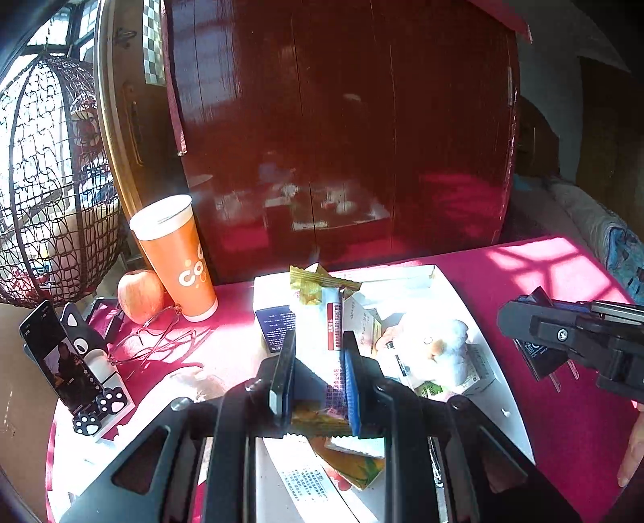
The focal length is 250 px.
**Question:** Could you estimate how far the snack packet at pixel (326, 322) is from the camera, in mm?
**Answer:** 108 millimetres.

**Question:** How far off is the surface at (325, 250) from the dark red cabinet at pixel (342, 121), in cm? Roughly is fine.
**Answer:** 20 centimetres.

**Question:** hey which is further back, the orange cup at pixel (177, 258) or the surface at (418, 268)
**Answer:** The surface at (418, 268).

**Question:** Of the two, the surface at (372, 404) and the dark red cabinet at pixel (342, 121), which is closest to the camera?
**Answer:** The surface at (372, 404).

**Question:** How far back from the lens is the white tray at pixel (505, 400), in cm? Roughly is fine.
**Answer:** 17 centimetres.

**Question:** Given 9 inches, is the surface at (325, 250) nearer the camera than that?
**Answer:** No.

